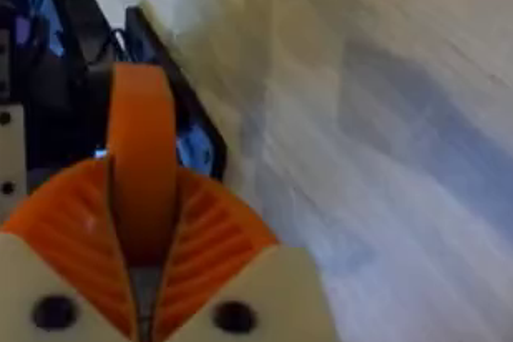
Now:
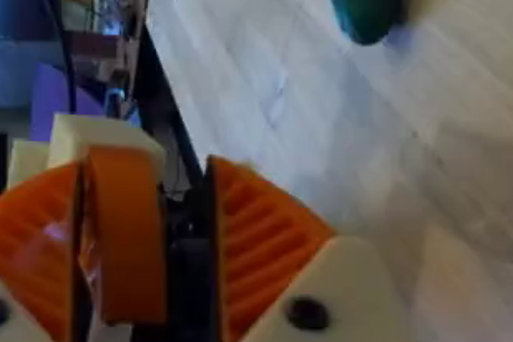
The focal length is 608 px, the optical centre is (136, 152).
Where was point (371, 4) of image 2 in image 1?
out of view
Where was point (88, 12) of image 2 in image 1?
out of view
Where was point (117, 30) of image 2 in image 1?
out of view
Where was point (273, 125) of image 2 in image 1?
out of view
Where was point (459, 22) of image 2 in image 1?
out of view
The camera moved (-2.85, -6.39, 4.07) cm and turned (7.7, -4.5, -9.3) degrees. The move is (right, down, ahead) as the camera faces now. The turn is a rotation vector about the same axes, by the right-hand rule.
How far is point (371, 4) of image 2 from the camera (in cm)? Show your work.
In image 1: out of view, so can't triangulate
Estimated depth ≈ 29.1 cm
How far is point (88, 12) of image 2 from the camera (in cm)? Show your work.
In image 1: out of view, so can't triangulate
Estimated depth ≈ 224.4 cm
